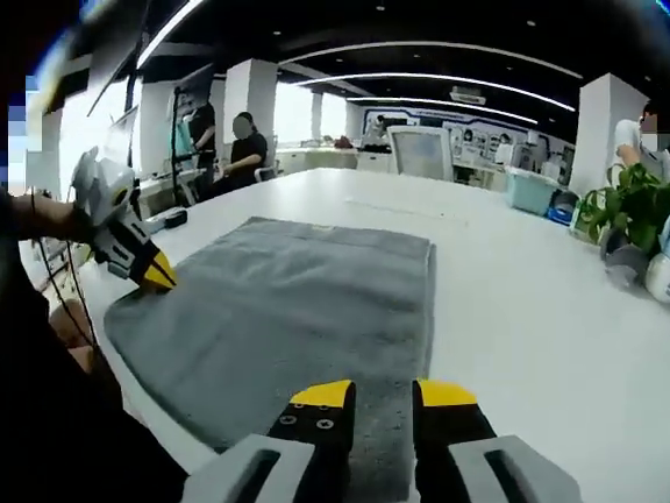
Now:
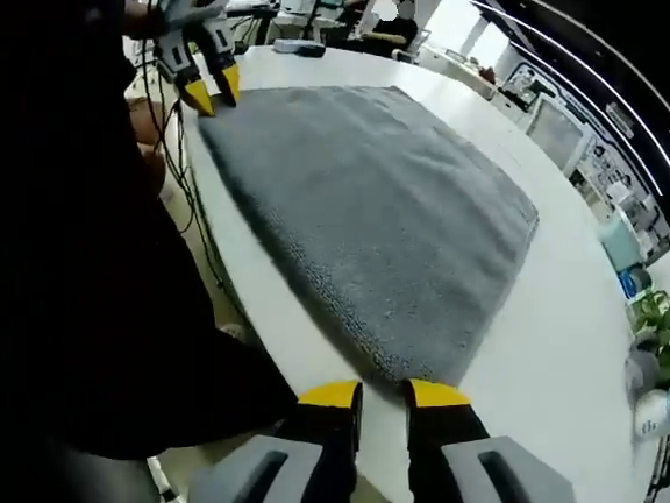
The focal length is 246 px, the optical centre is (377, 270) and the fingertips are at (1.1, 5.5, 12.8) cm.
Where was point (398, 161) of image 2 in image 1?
[269, 294]
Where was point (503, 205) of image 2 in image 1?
[387, 263]
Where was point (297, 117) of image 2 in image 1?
[176, 300]
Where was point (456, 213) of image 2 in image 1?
[339, 305]
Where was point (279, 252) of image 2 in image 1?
[204, 435]
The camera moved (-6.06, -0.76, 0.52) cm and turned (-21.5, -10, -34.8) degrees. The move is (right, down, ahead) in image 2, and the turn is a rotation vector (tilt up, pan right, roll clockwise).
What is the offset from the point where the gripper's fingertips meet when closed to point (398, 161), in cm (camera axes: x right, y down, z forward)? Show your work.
In image 1: (269, 294)
Lens distortion: too large to triangulate
Estimated depth ≈ 22.3 cm
Right of the camera ≈ 2.0 cm
Down from the camera ≈ -10.6 cm
From the fingertips = (right, down, depth) − fingertips = (2.0, -10.6, 22.3) − (1.1, 5.5, 12.8) = (0.9, -16.1, 9.5) cm
Is that point where the fingertips would close? no
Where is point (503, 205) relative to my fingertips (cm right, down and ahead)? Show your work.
In image 1: (387, 263)
Lens distortion: too large to triangulate
Estimated depth ≈ 27.3 cm
Right of the camera ≈ 15.7 cm
Down from the camera ≈ -8.1 cm
From the fingertips = (right, down, depth) − fingertips = (15.7, -8.1, 27.3) − (1.1, 5.5, 12.8) = (14.6, -13.6, 14.5) cm
Is that point where the fingertips would close? no
